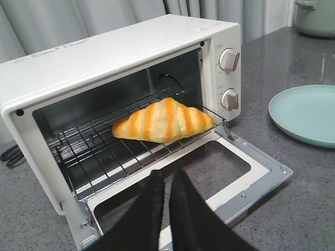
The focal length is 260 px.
Width-wise, the bread located at x=162, y=121 comes in at 2.6 inches.
Based on the photo, the length of the bread located at x=162, y=121 is estimated at 5.5 inches.
